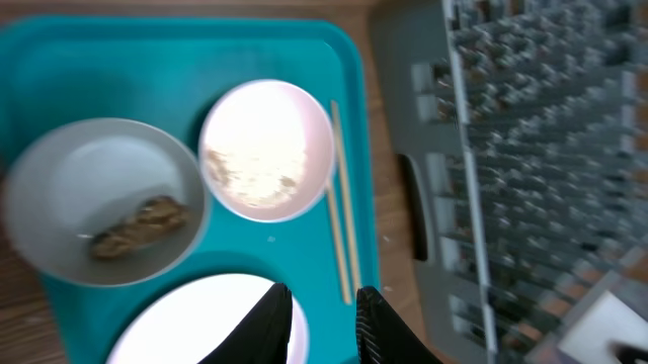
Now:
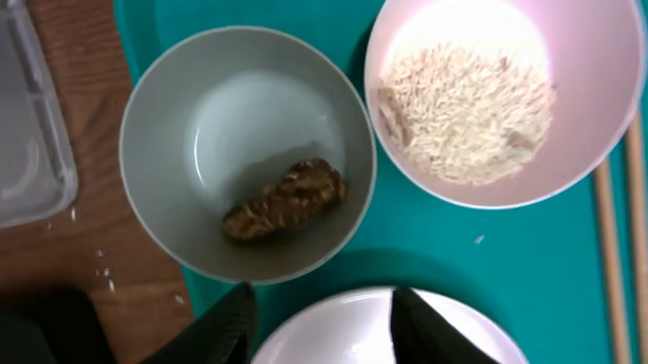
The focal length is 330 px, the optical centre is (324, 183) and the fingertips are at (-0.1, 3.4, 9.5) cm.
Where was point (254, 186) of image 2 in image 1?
[114, 217]
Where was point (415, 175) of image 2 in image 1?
[231, 204]
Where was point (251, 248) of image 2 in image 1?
[116, 262]
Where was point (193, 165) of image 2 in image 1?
[60, 205]
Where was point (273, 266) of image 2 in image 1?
[140, 271]
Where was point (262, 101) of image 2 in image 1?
[122, 156]
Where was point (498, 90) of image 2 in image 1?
[278, 154]
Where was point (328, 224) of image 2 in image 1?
[176, 239]
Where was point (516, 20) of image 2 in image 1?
[287, 115]
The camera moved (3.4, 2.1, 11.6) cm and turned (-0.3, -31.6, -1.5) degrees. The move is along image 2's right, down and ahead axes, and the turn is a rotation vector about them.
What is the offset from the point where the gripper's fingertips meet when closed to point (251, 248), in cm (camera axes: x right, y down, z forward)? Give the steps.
Match in image 1: (116, 262)
Lens distortion: small
With the camera's turn undone = (116, 262) rotated by (0.3, 31.6, 1.5) degrees = (319, 246)
Shift in x = 319 - 251 = 68 px
Pixels from centre = 319 - 324 = -5 px
Depth = (focal length · move right - pixels from centre · move ahead) / shift = (330 · 3.4 - (-5) · 11.6) / 68 = (1122 - (-58)) / 68 = 1180 / 68 = 17.4 cm
Right of the camera = (x - centre x) · depth / focal length = (251 - 324) · 17.4 / 330 = -3.8 cm
Down from the camera = (y - centre y) · depth / focal length = (248 - 183) · 17.4 / 330 = 3.4 cm
Offset = (right, down, depth) - fingertips = (-3.8, 3.4, 17.4) - (-0.1, 3.4, 9.5) = (-3.7, 0.0, 7.9) cm
Between the fingers? no
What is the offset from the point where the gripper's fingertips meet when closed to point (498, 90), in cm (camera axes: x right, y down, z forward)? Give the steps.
Match in image 1: (278, 154)
Lens distortion: small
With the camera's turn undone = (278, 154) rotated by (0.3, 31.6, 1.5) degrees = (470, 151)
Shift in y = 151 - 90 = 61 px
Pixels from centre = 151 - 183 = -32 px
Depth = (focal length · move down - pixels from centre · move ahead) / shift = (330 · 2.1 - (-32) · 11.6) / 61 = (693 - (-371.2)) / 61 = 1064.2 / 61 = 17.4 cm
Right of the camera = (x - centre x) · depth / focal length = (498 - 324) · 17.4 / 330 = 9.2 cm
Down from the camera = (y - centre y) · depth / focal length = (90 - 183) · 17.4 / 330 = -4.9 cm
Offset = (right, down, depth) - fingertips = (9.2, -4.9, 17.4) - (-0.1, 3.4, 9.5) = (9.3, -8.3, 7.9) cm
Between the fingers? no
